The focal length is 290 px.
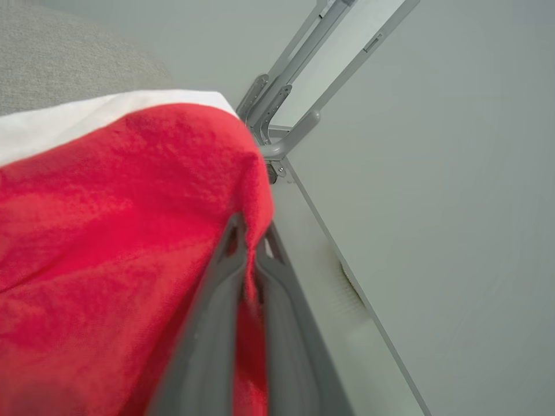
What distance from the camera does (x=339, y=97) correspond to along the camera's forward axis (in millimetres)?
675

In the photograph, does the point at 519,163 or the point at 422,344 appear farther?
the point at 422,344

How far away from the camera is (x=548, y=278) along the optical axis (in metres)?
0.424

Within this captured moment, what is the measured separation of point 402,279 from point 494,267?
14.6cm

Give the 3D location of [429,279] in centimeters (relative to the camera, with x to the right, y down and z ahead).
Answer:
(27.4, 13.0, 53.1)

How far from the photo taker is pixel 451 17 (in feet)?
1.694

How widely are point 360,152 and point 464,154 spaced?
0.193 meters

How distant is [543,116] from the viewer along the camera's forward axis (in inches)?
17.08

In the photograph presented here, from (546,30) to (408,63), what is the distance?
8.13 inches

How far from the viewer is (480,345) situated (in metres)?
0.474

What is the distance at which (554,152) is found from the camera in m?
0.424

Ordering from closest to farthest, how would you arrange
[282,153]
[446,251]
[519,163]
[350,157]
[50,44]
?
[50,44] < [519,163] < [446,251] < [350,157] < [282,153]

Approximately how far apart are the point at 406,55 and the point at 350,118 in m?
0.159

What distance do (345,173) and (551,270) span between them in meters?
0.379

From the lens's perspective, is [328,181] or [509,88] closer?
[509,88]

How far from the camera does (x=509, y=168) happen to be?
46.3 cm

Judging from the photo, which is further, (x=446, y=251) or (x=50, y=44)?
(x=446, y=251)

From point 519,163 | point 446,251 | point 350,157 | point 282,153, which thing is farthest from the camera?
point 282,153

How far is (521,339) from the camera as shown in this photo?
0.439 m

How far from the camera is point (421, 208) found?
0.548 m

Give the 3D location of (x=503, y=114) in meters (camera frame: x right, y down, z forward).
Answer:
(0.361, -0.151, 0.468)

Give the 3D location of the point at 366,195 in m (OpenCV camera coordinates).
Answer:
(0.190, -0.029, 0.624)

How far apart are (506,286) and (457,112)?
0.976 ft
